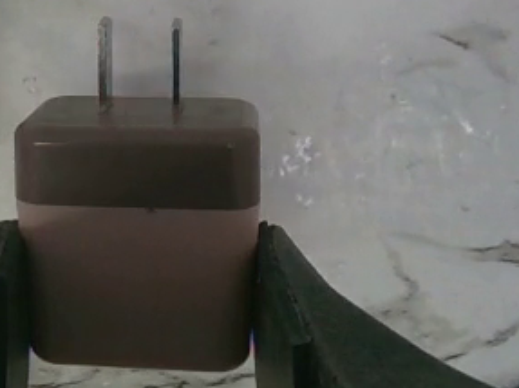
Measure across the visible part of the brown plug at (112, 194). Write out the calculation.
Real span ≈ 4.1 cm
Edge pixels: (17, 194), (257, 194)
Apparent span = 257 - 17 = 240 px
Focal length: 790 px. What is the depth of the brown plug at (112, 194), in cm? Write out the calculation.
Depth = focal length · real span / apparent span = 790 · 4.1 / 240 = 13.5 cm
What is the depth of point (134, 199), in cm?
13.3
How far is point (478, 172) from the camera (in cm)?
17.5
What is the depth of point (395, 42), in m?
0.168
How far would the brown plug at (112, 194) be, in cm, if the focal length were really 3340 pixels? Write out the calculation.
Depth = focal length · real span / apparent span = 3340 · 4.1 / 240 = 57.1 cm
